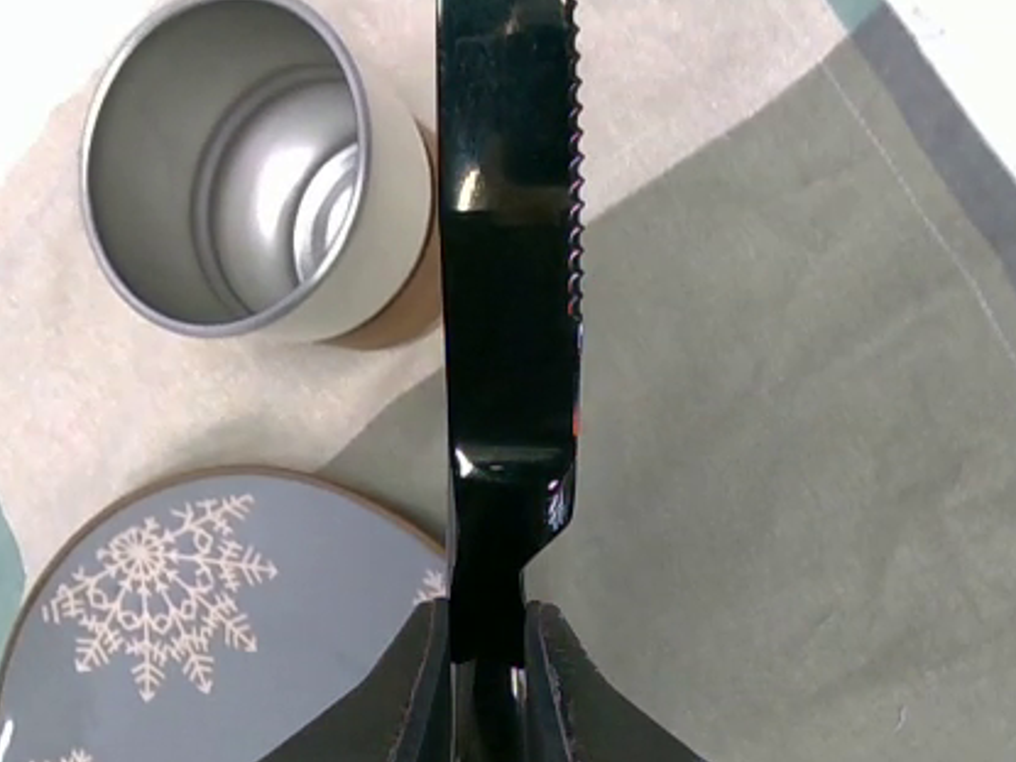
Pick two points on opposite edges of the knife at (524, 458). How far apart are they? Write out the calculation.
Real span ≈ 1.8 cm
Edges: (451, 458), (574, 458)
Span in pixels = 574 - 451 = 123 px
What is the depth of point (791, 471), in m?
0.25
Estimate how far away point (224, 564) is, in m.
0.30
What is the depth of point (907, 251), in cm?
23.8
